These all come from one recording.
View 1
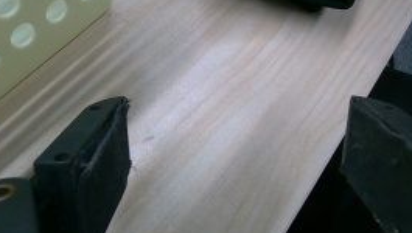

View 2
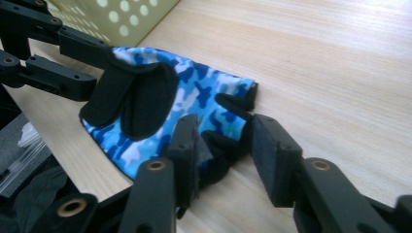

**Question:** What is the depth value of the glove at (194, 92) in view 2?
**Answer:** 5.1 inches

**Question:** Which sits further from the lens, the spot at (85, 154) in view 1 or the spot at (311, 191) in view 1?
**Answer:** the spot at (311, 191) in view 1

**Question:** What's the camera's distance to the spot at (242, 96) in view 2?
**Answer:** 5.1 inches

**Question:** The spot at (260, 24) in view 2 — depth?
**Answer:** 7.1 inches

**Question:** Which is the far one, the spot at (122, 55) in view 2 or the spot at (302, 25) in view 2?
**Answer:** the spot at (302, 25) in view 2

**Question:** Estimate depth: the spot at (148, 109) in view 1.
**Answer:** 5.3 inches

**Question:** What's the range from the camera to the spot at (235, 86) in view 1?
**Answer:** 5.7 inches

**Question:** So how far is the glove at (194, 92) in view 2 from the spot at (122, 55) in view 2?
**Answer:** 2.2 inches

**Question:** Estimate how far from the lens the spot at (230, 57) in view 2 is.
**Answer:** 6.8 inches

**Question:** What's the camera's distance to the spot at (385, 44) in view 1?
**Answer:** 6.5 inches

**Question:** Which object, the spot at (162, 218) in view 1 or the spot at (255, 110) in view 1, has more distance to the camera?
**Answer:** the spot at (255, 110) in view 1

